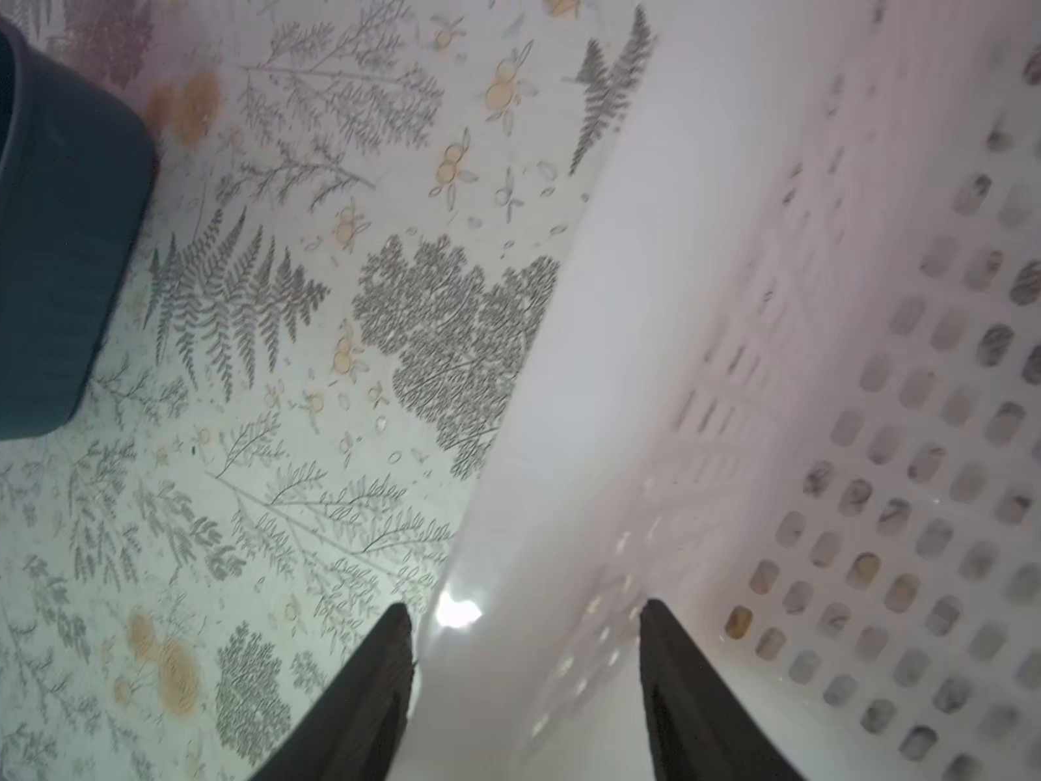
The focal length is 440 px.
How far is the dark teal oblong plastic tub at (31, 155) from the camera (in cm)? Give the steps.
Physical size ≈ 21.5 cm
Edges: (31, 48), (31, 435)
Size in pixels = 435 - 48 = 387 px
Distance = focal length · physical size / size in pixels = 440 · 21.5 / 387 = 24.4 cm
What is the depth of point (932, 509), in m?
0.121
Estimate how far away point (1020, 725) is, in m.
0.112
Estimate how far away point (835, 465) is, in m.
0.130
